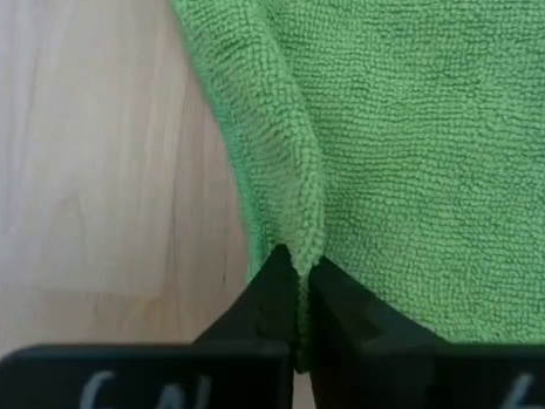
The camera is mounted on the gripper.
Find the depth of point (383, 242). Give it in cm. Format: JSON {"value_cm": 11.3}
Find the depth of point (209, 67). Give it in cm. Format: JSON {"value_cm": 10.5}
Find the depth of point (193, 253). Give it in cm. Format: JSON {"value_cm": 10.5}
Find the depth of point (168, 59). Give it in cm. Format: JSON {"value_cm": 10.7}
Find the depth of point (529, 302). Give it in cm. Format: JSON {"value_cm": 11.3}
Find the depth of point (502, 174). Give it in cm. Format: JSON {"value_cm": 11.6}
